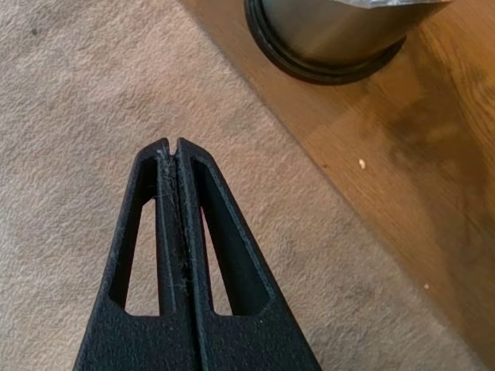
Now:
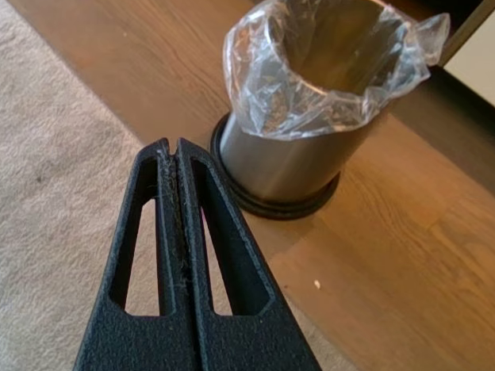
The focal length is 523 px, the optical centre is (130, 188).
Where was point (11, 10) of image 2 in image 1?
out of view
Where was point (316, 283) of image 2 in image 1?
[361, 162]
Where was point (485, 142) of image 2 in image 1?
out of view
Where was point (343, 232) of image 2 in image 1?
[402, 100]
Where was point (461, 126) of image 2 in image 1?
out of view
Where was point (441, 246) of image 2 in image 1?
out of view
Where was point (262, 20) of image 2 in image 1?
out of view
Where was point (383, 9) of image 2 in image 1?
out of view
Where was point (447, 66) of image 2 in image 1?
out of view
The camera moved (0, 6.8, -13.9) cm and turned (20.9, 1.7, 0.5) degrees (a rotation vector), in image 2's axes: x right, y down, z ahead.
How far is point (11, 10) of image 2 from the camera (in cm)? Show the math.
In image 1: out of view, so can't triangulate
Depth ≈ 104.7 cm
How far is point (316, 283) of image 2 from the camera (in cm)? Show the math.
In image 1: (361, 162)
Lens distortion: small
Without the rotation = (361, 162) rotated by (-20.9, -1.7, -0.5) degrees = (354, 355)
Shift in y = 355 - 283 = 72 px
Pixels from centre = 355 - 188 = 167 px
Depth = (focal length × move down - pixels from centre × move ahead) / shift = (523 × 6.8 - 167 × (-13.9)) / 72 = (3556.4 - (-2321.3)) / 72 = 5877.7 / 72 = 81.6 cm
